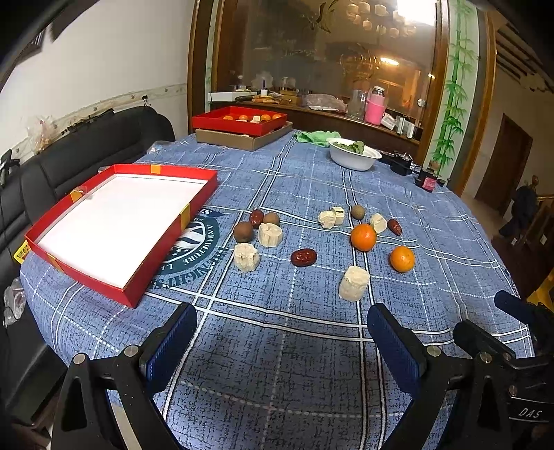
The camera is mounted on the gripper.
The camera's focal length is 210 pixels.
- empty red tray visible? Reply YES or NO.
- YES
